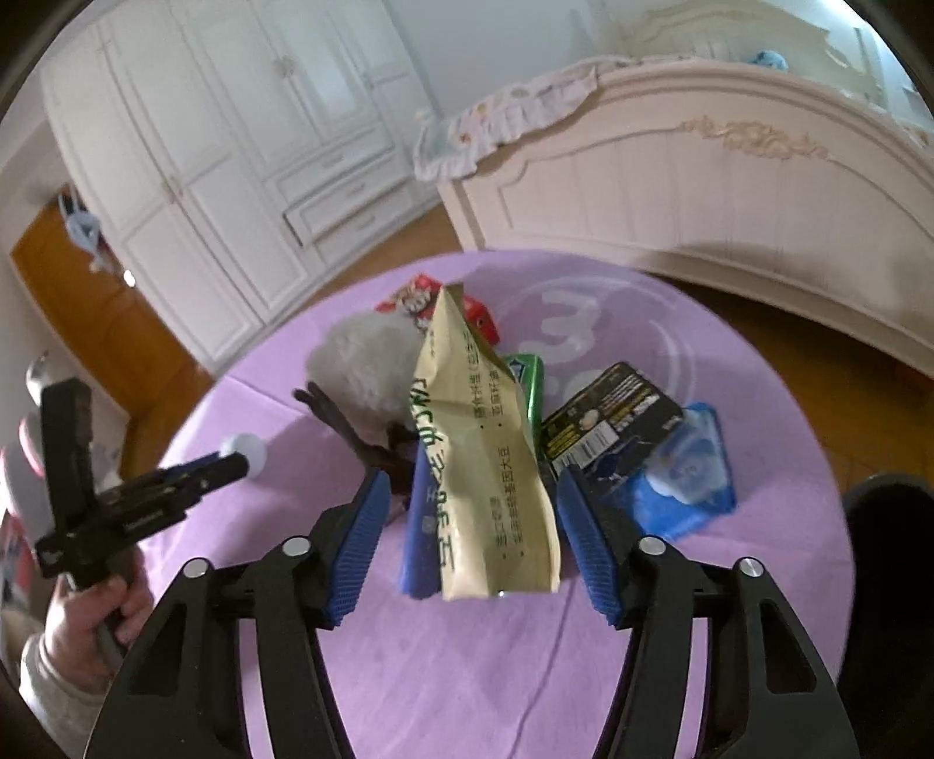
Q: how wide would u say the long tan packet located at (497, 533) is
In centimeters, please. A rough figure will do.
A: Around 4 cm, I'd say.
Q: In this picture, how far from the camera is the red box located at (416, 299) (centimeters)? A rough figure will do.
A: It's about 25 cm away.
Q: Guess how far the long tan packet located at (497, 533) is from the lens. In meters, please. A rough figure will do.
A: 0.12 m.
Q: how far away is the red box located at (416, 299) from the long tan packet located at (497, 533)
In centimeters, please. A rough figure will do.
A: Roughly 18 cm in a straight line.
